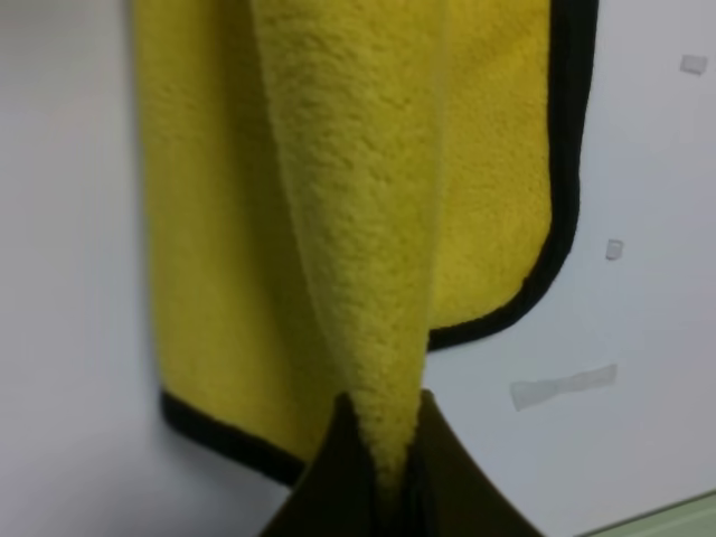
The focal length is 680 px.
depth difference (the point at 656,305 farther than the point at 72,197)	6 cm
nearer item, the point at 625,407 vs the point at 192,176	The point at 192,176
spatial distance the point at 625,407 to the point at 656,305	4 cm
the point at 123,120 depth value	19 cm
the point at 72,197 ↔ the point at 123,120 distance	3 cm
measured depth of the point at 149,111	19 cm
